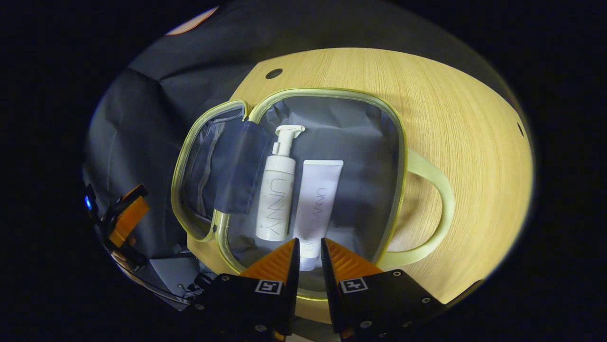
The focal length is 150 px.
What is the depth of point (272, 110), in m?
0.229
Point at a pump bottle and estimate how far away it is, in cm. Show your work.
Location: (275, 194)
Opposite edges: (262, 180), (293, 184)
Size in pixels = sqrt((293 - 262)^2 + (184 - 180)^2) = 31 px
Real size: about 4.3 cm
Distance = focal length * real size / size in pixels = 150 * 4.3 / 31 = 20.8 cm
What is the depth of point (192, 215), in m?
0.261
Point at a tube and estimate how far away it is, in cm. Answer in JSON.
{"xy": [317, 204], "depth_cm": 19.7}
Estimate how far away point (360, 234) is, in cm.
17.5
